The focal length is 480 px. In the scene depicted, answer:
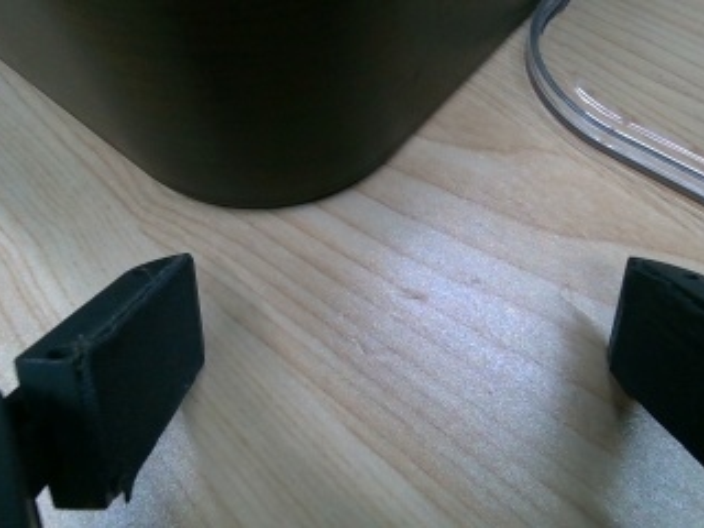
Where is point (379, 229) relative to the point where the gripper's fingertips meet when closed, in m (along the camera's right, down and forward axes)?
(-0.005, -0.014, 0.001)

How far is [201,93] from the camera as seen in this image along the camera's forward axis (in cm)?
8.4

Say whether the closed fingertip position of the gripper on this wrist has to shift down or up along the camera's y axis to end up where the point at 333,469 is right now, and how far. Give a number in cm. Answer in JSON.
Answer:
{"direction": "down", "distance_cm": 3.2}

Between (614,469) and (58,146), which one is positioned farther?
(58,146)

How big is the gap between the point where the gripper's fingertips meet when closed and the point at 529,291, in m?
0.028

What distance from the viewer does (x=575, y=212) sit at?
4.50 inches

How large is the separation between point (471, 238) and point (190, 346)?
6.6 centimetres

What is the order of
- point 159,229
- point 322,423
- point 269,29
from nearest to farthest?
point 269,29
point 322,423
point 159,229

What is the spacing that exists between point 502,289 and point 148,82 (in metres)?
0.081

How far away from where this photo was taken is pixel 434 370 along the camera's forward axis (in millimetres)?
98

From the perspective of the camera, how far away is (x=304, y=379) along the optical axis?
9.7 centimetres

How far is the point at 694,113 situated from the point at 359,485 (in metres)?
0.130

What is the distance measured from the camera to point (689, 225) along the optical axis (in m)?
0.112

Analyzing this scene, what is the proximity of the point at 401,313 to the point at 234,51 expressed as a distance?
0.060 meters

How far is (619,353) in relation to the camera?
8.4 centimetres

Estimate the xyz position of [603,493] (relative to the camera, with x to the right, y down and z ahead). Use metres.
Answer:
(0.047, 0.042, 0.086)

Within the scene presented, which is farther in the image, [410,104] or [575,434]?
[410,104]

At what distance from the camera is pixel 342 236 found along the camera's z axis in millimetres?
113

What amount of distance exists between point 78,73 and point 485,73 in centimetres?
10.3

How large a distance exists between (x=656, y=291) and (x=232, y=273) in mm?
83

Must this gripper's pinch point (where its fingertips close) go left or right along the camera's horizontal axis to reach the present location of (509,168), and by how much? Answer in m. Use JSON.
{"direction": "right", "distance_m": 0.028}

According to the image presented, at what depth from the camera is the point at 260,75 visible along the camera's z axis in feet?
0.265

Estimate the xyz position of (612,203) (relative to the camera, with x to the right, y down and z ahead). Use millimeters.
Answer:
(64, -15, 115)

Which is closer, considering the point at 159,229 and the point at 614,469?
the point at 614,469

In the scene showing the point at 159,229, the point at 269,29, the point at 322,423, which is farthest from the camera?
the point at 159,229

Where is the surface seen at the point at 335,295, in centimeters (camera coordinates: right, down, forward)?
(-0.4, 0.7, 10.6)

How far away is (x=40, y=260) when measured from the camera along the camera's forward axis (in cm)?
11.1
